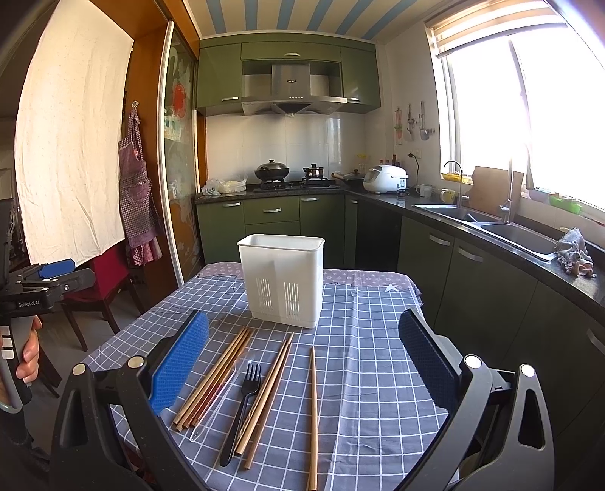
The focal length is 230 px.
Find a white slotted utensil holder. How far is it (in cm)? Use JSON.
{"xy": [284, 280], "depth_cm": 38.0}
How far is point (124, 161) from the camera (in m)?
1.035
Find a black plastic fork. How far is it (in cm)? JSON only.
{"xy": [244, 400], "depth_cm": 25.5}
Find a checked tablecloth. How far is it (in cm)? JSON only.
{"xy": [363, 359], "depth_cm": 32.5}
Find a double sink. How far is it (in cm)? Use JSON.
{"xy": [492, 227], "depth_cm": 76.2}
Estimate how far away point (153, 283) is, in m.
1.385
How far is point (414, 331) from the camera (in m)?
0.089
